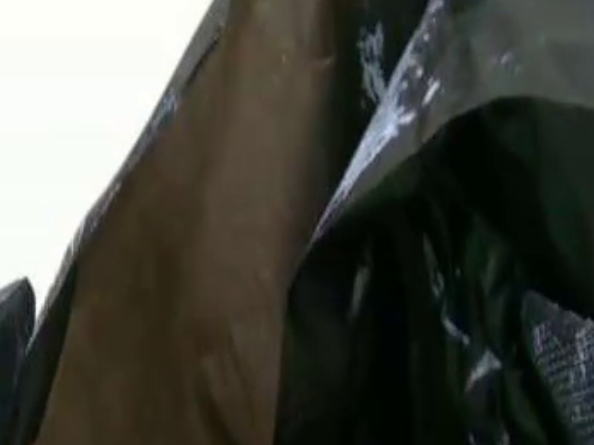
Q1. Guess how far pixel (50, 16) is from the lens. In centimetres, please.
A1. 30.8 cm

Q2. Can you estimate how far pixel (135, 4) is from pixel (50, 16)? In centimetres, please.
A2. 6.1 cm

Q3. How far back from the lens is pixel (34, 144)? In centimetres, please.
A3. 34.1 cm

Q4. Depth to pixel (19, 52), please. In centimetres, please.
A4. 32.2 cm

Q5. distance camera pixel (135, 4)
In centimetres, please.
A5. 28.8 cm

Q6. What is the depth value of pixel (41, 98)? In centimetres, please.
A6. 32.8 cm

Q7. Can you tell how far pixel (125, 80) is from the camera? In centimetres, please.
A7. 30.5 cm

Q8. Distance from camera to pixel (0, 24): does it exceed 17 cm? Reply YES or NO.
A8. YES

